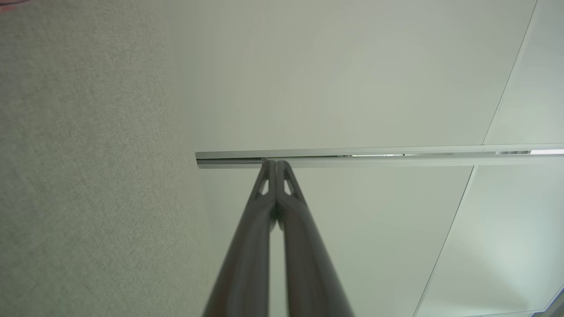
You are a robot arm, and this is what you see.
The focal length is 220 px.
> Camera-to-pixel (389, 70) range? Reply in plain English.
Somewhere near 21.8 inches.
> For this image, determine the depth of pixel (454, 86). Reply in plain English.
That's 22.3 inches.
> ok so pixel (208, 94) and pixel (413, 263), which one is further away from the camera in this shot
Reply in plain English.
Pixel (413, 263) is the more distant one.
